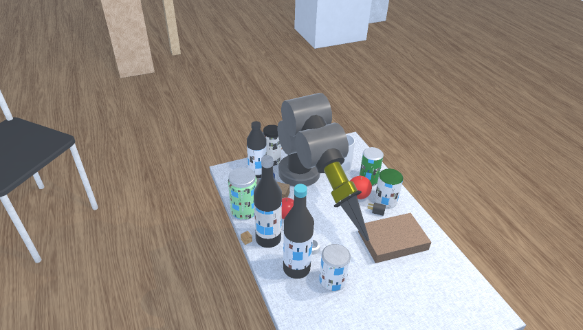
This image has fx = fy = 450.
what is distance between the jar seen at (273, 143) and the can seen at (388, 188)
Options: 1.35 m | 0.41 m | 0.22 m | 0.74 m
0.41 m
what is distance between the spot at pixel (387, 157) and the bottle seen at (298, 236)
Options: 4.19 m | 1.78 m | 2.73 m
1.78 m
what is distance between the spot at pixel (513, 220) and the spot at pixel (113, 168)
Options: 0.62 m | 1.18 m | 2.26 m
2.26 m
